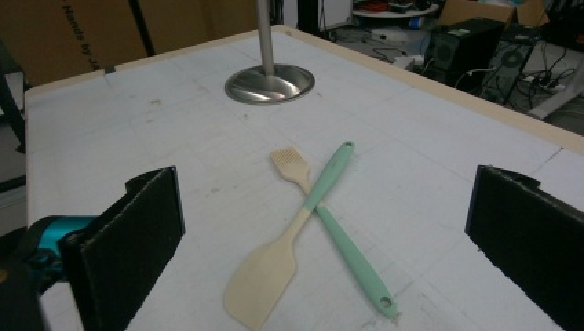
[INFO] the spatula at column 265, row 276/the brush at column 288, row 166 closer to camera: the spatula
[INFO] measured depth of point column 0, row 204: 116.9 cm
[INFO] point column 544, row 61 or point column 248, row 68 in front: point column 248, row 68
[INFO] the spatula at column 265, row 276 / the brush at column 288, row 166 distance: 12.5 cm
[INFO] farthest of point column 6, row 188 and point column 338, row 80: point column 6, row 188
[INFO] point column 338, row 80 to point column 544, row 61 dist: 217.0 cm
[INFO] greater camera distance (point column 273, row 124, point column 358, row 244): point column 273, row 124
